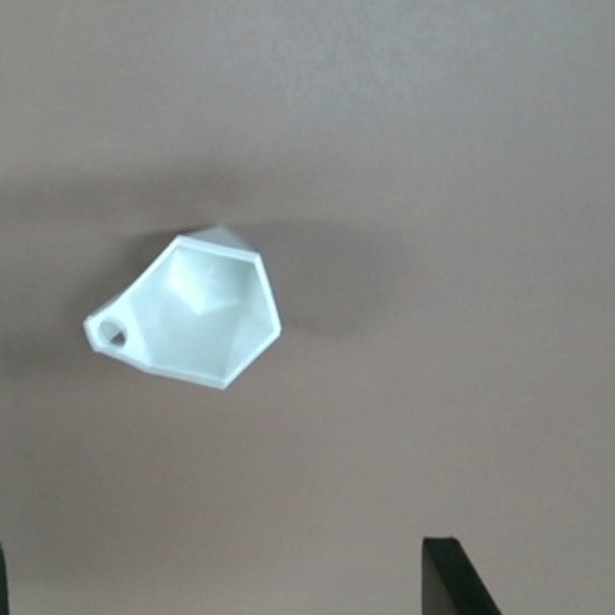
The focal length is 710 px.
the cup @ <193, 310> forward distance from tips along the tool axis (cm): 30
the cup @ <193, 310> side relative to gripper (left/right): left
